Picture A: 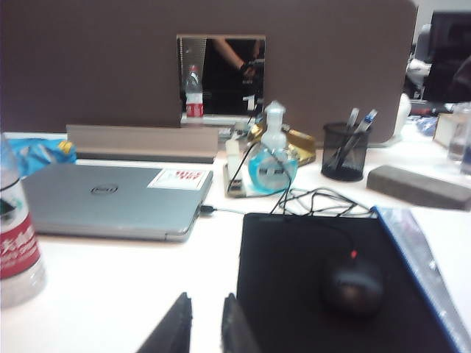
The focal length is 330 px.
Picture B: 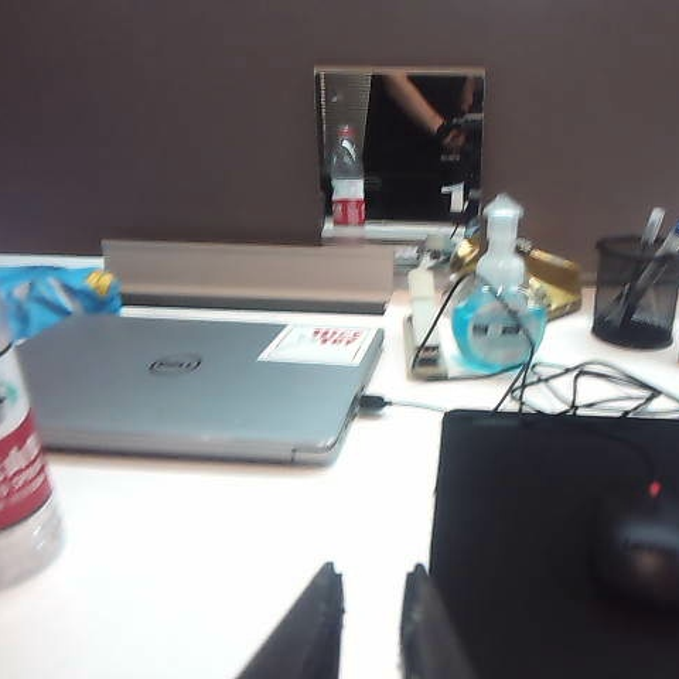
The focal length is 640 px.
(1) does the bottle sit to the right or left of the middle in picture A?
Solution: Left.
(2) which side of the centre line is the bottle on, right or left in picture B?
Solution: Left.
